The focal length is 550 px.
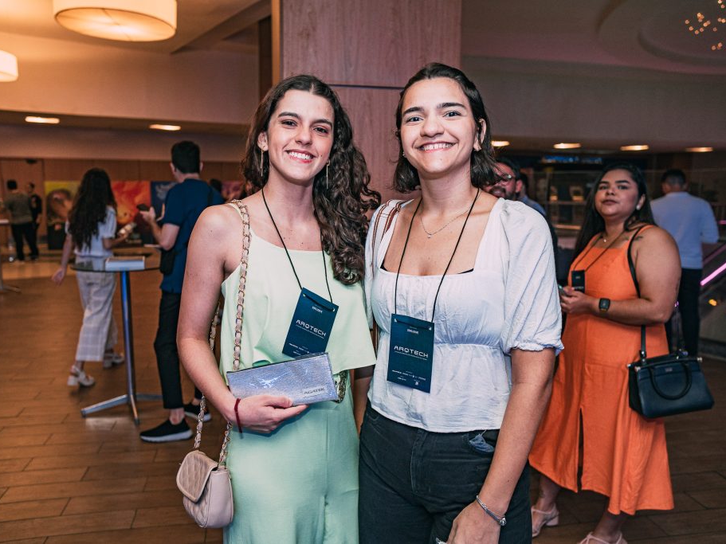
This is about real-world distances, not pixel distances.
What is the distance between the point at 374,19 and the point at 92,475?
286 centimetres

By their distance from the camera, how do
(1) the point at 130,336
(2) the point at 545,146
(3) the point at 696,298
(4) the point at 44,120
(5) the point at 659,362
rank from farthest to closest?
(2) the point at 545,146 → (4) the point at 44,120 → (3) the point at 696,298 → (1) the point at 130,336 → (5) the point at 659,362

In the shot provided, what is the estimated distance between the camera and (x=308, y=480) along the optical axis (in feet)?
4.52

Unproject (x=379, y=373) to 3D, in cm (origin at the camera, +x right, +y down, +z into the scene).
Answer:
(4, 26, 139)

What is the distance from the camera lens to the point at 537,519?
103 inches

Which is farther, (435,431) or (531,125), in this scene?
(531,125)

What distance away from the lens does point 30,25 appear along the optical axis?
26.7 ft

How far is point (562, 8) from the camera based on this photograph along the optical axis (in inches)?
271

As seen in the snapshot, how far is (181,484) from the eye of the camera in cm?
136

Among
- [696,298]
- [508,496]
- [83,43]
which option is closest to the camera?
[508,496]

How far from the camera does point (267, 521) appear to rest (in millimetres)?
1339

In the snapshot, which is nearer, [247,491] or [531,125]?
[247,491]

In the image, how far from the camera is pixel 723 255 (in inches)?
246

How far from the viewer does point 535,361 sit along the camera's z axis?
47.6 inches

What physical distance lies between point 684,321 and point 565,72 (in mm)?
6661

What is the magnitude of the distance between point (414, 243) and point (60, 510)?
8.09ft

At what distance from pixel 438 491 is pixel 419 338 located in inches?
13.8

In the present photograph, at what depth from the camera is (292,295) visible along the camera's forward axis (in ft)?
4.58

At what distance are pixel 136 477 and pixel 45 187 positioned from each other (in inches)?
506

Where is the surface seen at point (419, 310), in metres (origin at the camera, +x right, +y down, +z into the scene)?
(0.13, 0.09, 1.30)

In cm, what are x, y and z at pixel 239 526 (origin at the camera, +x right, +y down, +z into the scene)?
(-31, 64, 137)

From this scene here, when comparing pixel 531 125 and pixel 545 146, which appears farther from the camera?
pixel 545 146

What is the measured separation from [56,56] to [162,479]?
858cm
